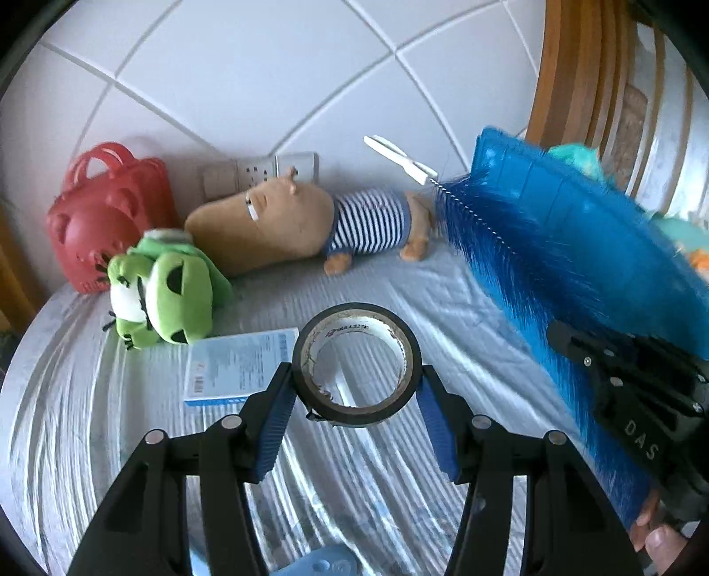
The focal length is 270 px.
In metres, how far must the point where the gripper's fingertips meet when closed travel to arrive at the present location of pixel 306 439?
0.201

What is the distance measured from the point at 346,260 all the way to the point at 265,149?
287mm

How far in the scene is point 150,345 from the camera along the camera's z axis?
325 millimetres

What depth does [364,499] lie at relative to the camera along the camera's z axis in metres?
0.232

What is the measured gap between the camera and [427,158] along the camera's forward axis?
0.597 metres

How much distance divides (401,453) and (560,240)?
12.83 inches

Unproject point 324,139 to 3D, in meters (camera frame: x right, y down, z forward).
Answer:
(-0.061, -0.335, 0.497)

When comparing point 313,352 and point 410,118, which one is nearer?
point 313,352

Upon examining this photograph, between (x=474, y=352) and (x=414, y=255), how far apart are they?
0.233 meters

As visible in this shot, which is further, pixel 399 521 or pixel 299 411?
pixel 299 411

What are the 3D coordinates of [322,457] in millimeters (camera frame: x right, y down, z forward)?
(-35, 175, 265)

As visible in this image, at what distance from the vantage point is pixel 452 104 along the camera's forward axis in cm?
50.4

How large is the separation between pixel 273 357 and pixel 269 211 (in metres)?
0.222

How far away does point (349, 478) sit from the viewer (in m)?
0.249

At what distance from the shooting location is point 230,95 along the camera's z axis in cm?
36.8

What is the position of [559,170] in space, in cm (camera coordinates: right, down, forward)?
(26.2, -16.4, 24.3)

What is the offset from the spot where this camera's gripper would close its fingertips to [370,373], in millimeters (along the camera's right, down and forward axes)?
(22, 63, 221)

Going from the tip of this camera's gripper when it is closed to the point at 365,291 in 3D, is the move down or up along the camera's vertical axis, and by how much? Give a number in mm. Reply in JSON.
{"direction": "up", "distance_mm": 48}

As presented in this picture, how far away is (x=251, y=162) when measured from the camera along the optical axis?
1.559 ft

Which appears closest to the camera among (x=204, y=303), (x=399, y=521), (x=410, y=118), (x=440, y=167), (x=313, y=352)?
(x=313, y=352)

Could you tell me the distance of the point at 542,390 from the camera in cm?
33.7

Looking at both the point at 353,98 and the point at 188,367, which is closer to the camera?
the point at 188,367

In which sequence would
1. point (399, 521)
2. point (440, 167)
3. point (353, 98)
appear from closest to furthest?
1. point (399, 521)
2. point (353, 98)
3. point (440, 167)

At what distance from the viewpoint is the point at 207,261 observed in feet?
1.118

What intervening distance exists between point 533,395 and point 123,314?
0.635 m

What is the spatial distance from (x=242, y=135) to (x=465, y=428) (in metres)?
0.573

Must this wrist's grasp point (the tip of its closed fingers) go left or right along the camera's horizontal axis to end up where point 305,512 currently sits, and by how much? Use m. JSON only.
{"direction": "left", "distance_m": 0.050}
